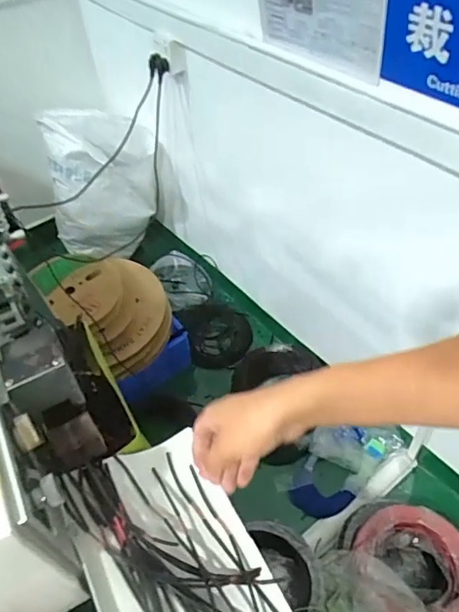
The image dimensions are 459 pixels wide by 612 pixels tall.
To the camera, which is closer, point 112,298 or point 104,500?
point 104,500

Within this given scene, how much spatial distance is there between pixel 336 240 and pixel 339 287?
0.145 meters

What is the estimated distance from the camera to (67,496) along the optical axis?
559mm

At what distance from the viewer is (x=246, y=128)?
3.953 ft

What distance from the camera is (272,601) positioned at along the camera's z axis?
1.741 feet

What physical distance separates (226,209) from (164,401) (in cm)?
62.8

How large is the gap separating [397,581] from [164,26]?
1449 millimetres

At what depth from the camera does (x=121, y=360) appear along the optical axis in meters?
1.387

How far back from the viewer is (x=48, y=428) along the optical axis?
55.6 centimetres

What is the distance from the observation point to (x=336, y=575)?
112.7cm

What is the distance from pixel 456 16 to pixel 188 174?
1.028m

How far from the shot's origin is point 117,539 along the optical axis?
1.743ft

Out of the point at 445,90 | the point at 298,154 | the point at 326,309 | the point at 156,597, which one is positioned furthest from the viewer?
the point at 326,309

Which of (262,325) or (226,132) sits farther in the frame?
(262,325)

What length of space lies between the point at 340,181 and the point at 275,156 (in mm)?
193

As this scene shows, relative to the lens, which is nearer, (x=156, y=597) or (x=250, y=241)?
(x=156, y=597)

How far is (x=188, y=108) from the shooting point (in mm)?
1396

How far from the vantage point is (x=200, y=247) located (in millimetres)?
1775

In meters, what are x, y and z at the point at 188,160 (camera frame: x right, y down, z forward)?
(-0.132, -0.463, 1.545)

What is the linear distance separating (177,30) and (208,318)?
0.925 metres

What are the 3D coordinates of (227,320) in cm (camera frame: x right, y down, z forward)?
(-0.6, 5.2, 178.0)

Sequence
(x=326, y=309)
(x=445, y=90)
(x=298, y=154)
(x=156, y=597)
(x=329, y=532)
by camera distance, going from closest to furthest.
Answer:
1. (x=156, y=597)
2. (x=445, y=90)
3. (x=298, y=154)
4. (x=329, y=532)
5. (x=326, y=309)

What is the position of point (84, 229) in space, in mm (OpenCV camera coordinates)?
(-533, -282, 1788)
